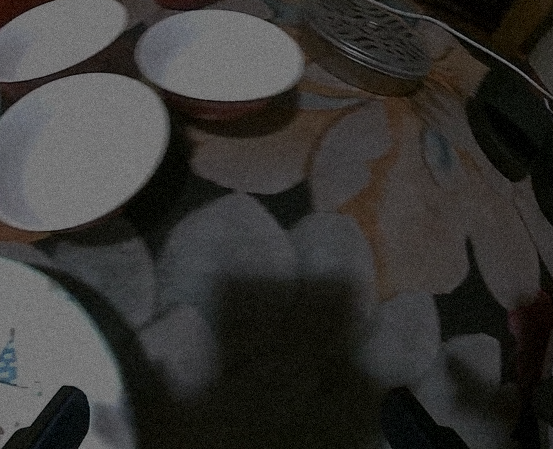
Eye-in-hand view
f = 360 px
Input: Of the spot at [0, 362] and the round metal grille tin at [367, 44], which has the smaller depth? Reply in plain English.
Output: The spot at [0, 362] is closest.
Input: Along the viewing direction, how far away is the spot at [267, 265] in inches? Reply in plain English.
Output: 8.5 inches, roughly.
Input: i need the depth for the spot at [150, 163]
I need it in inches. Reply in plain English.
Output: I'd say 6.8 inches.
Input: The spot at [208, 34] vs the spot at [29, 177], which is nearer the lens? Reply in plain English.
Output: The spot at [29, 177] is in front.
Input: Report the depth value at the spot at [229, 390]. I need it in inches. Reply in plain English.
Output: Close to 7.0 inches.
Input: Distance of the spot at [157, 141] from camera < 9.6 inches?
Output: Yes.
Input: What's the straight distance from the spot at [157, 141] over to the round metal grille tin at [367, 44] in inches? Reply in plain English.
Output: Approximately 8.6 inches.
